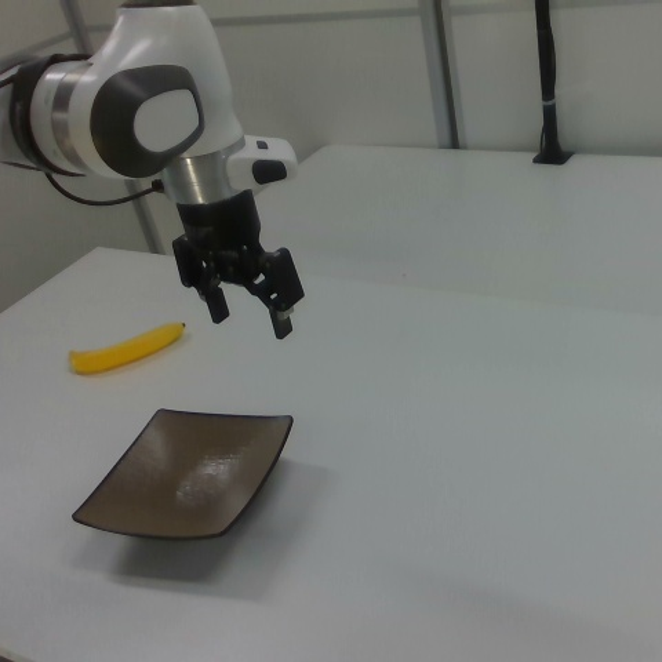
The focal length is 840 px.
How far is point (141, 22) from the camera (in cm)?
70.9
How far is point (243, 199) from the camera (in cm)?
83.0
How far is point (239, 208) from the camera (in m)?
0.828
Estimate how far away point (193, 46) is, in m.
0.735
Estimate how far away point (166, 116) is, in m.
0.703
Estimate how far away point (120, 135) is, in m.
0.678
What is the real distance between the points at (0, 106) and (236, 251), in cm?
24.6
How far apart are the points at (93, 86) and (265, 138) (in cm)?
20.2
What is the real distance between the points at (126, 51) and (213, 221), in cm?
18.0
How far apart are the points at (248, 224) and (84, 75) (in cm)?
21.2
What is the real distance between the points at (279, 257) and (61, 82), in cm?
25.3
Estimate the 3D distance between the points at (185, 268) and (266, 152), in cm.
18.3
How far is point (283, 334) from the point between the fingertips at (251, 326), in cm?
5.3
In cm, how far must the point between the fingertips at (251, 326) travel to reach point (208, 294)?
5.8
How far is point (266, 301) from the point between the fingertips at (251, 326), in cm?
6.9
